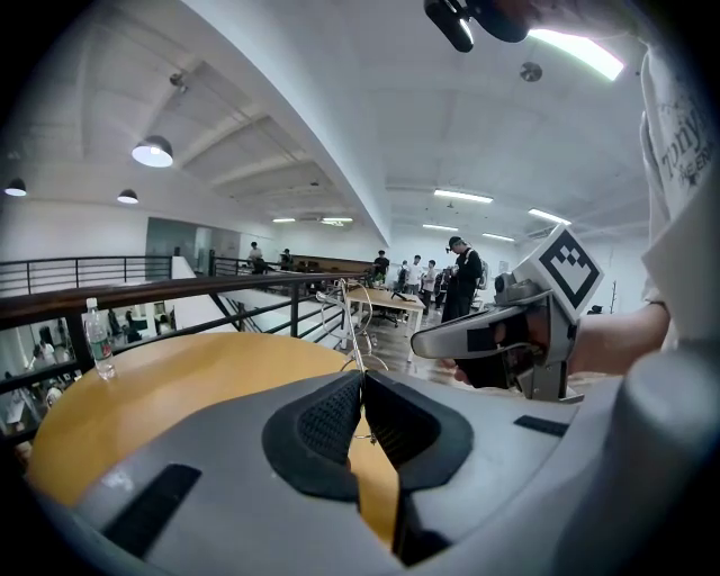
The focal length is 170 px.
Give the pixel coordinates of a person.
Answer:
(457,277)

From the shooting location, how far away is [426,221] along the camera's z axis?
593.6cm

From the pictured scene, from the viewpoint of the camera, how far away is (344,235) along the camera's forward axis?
617.5 cm

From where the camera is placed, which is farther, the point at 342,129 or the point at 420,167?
the point at 420,167

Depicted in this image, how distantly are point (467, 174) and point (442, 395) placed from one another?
4782 mm

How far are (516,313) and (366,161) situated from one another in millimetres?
3116

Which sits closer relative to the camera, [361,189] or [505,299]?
[505,299]

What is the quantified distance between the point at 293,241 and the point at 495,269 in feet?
27.122

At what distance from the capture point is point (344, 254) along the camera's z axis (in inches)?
246.19

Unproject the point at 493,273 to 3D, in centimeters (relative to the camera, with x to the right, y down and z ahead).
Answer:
(524.1, -51.9, 570.9)

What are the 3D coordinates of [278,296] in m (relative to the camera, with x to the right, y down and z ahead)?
(-2.251, 0.258, 4.370)

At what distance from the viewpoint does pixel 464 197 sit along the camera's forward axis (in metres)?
2.968

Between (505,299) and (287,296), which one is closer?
(505,299)

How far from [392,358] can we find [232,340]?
1939 mm

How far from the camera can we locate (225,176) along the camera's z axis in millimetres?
3679

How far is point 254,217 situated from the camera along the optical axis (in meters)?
5.976

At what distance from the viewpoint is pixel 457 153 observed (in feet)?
8.497

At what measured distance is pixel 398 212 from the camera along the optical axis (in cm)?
593.9
